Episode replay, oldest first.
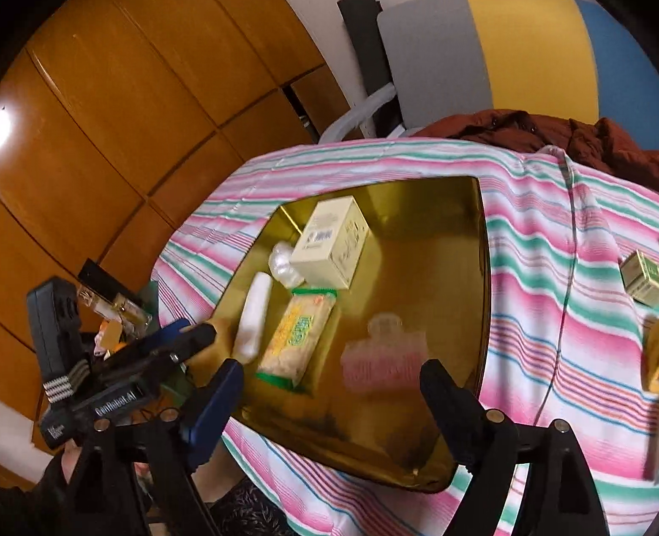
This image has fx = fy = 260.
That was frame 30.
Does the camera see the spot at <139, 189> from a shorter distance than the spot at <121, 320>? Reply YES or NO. NO
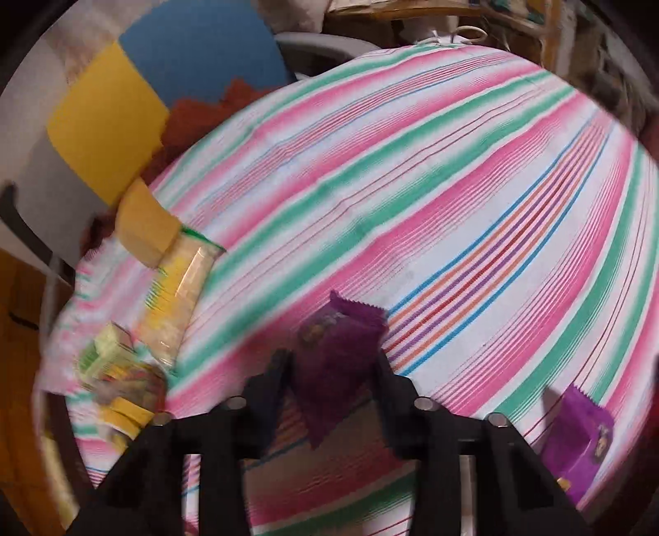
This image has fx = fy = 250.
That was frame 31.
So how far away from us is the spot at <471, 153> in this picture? 15.4 centimetres
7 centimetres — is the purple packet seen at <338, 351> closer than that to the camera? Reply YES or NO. NO
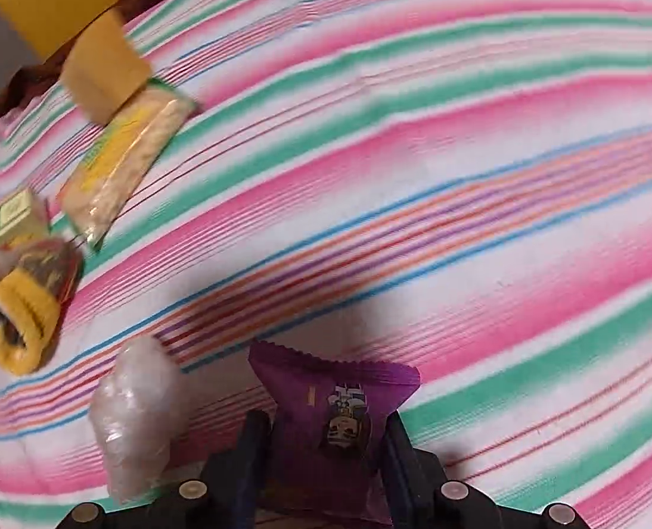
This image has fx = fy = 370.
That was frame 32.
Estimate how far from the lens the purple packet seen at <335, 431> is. 10.0 centimetres
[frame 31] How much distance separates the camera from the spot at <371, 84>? 21.2 centimetres
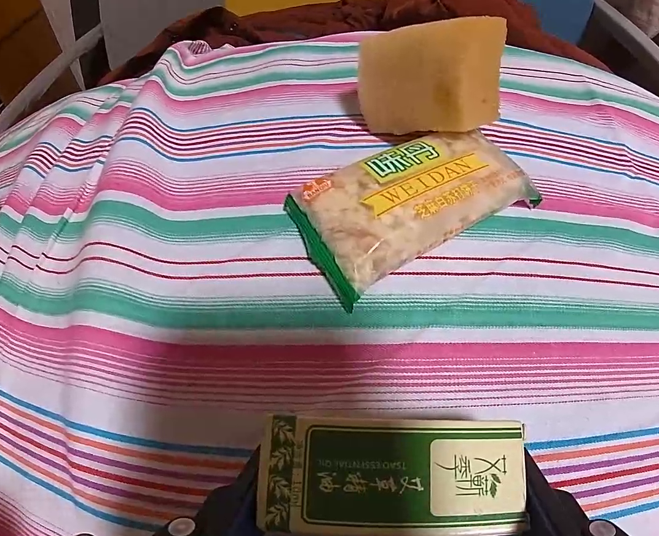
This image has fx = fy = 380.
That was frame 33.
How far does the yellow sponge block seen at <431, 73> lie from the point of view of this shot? 14.7 centimetres
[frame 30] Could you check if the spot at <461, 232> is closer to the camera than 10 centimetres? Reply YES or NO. NO
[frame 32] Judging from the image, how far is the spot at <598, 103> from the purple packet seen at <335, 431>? 23.2 centimetres
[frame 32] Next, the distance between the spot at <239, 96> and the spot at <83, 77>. 11.9 centimetres
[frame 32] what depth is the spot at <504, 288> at 14.4 centimetres
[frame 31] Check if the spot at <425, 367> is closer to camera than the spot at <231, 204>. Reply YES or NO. YES
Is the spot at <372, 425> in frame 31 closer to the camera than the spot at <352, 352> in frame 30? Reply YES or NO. YES
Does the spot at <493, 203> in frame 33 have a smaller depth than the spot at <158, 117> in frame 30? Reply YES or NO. YES
